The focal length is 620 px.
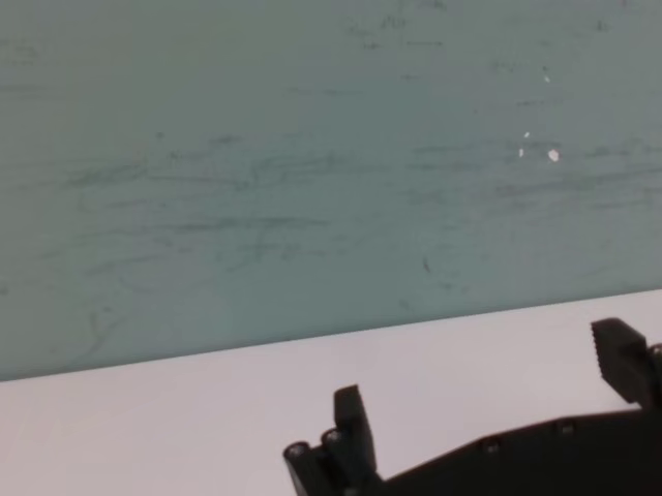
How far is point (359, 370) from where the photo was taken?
17.29 inches

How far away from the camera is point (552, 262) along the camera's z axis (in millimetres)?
516

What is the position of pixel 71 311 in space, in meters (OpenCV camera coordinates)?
(-0.201, 0.039, 0.472)

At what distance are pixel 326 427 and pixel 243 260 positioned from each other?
0.524ft

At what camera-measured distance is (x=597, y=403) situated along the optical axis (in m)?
0.374

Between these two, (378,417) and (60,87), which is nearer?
(378,417)

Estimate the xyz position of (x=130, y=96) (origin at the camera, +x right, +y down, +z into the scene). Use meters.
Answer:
(-0.145, -0.114, 0.437)

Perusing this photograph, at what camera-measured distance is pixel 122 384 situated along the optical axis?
0.453 m

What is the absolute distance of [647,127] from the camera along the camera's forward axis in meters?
0.496

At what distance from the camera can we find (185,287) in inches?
18.87

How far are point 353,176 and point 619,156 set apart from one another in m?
0.214

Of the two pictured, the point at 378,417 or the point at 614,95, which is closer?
the point at 378,417

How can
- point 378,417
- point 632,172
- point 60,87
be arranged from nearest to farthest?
point 378,417 < point 60,87 < point 632,172

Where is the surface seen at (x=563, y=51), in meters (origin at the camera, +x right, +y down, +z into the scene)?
(0.169, -0.156, 0.470)

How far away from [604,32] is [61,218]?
1.391 feet

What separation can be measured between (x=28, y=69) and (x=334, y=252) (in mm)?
249

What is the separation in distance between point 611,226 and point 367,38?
9.90 inches

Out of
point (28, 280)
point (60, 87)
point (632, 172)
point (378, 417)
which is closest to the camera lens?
point (378, 417)

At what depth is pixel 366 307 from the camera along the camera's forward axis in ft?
1.655

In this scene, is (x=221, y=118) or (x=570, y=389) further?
(x=221, y=118)

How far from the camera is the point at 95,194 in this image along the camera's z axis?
452 millimetres

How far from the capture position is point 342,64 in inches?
17.74

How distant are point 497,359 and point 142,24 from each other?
335mm
